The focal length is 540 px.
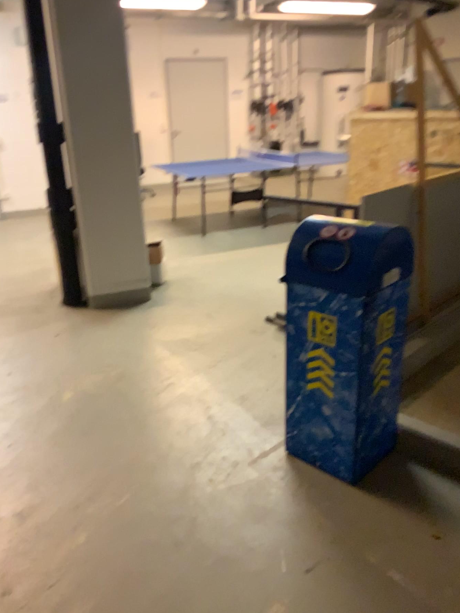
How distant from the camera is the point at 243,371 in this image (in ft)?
10.9

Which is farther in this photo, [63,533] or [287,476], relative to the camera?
[287,476]

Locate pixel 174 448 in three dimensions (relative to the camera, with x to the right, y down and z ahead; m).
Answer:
(-0.27, 0.68, 2.60)

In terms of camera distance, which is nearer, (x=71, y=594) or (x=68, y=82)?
(x=71, y=594)

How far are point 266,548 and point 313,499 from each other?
0.33 metres

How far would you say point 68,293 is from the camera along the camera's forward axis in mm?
4395

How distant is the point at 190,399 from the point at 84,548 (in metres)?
1.13

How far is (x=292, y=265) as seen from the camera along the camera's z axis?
7.16 feet

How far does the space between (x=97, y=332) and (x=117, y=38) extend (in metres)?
2.12

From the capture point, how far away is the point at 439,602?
1753mm

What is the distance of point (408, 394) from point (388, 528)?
109 centimetres

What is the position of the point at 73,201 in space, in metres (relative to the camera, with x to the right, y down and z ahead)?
(-1.18, -0.79, 4.05)

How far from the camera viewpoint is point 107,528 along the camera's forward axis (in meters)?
2.12

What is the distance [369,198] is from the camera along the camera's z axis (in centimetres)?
356

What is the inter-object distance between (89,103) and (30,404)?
219cm

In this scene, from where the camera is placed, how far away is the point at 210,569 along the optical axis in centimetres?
192

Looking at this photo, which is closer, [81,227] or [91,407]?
[91,407]

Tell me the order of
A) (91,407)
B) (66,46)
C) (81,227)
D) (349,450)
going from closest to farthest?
1. (349,450)
2. (91,407)
3. (66,46)
4. (81,227)

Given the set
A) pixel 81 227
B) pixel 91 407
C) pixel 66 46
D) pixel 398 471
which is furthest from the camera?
pixel 81 227

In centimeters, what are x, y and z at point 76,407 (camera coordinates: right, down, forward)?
(-85, 56, 300)

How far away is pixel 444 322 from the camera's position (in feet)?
12.4

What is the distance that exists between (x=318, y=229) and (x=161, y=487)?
1.28 m

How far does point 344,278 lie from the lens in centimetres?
202
